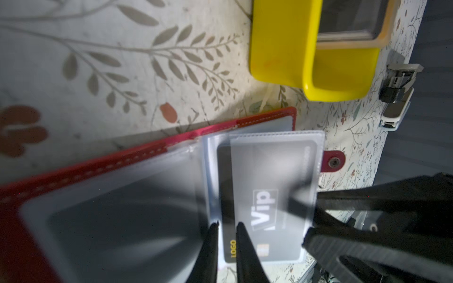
1. If this photo were flipped vertically, would the stapler seen at (394, 98) appear on the right or left side of the gripper?
right
2. Say the stapler seen at (394, 98) is blown leftward. Does it drift toward the middle or the edge of the image?
the middle
3. Going by the picture, should the red card holder seen at (98, 166) be shifted right or left to make it less off-centre?
right
